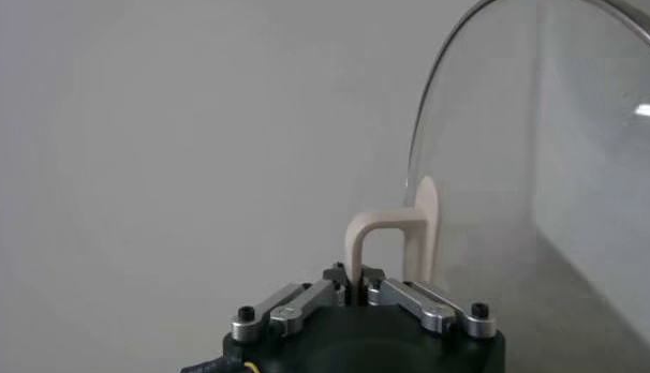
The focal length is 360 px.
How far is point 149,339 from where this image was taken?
783mm

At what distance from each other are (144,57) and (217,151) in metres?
0.191

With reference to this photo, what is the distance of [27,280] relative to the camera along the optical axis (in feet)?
2.493

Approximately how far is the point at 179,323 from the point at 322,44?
0.636 m

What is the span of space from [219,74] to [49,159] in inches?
14.55

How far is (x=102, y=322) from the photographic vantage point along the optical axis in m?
0.783

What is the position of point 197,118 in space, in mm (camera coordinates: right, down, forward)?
(-219, -117, 615)

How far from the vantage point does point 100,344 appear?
2.650ft

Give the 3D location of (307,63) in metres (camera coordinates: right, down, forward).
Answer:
(-0.028, -0.197, 0.573)

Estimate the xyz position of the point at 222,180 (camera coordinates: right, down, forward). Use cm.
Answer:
(-18.7, -1.1, 65.0)

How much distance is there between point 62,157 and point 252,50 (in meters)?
0.412

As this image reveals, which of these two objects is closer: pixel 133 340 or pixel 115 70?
pixel 115 70

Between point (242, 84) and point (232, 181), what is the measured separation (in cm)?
17.4

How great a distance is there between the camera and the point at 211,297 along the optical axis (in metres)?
0.736

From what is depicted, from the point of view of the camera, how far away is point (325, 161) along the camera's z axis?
0.625m

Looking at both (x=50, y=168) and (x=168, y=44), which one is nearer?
(x=168, y=44)

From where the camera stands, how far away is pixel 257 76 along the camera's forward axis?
585mm

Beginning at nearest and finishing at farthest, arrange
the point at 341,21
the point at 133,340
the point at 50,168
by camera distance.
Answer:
the point at 341,21 < the point at 50,168 < the point at 133,340

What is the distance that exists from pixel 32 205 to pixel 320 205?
0.566 metres

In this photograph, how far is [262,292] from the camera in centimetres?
72.5

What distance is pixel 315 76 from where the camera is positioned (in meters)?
0.579

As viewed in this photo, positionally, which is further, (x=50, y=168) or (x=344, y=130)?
(x=50, y=168)

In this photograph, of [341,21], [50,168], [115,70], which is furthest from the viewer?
[50,168]
